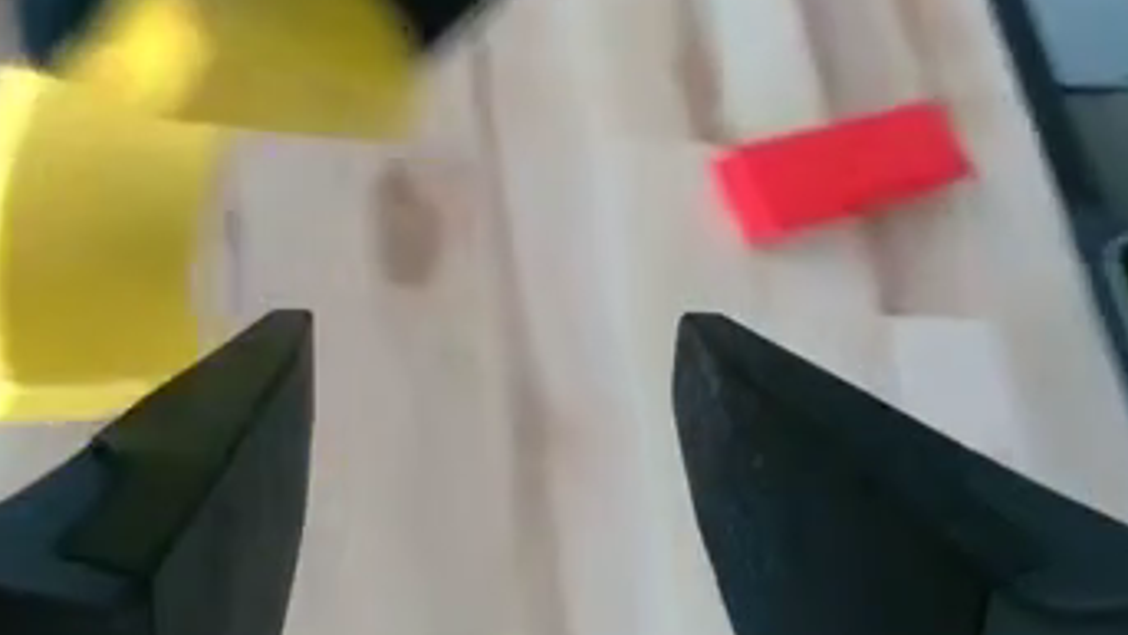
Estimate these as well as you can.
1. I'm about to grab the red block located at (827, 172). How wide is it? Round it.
0.03 m
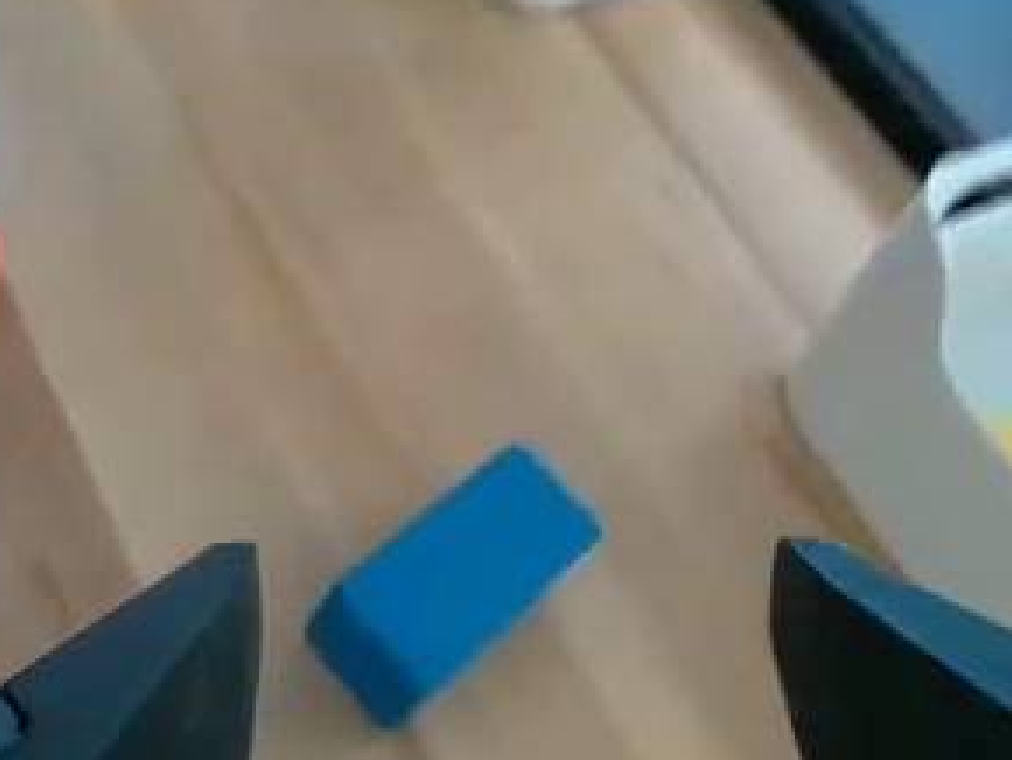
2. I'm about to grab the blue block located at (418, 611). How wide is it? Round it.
0.03 m
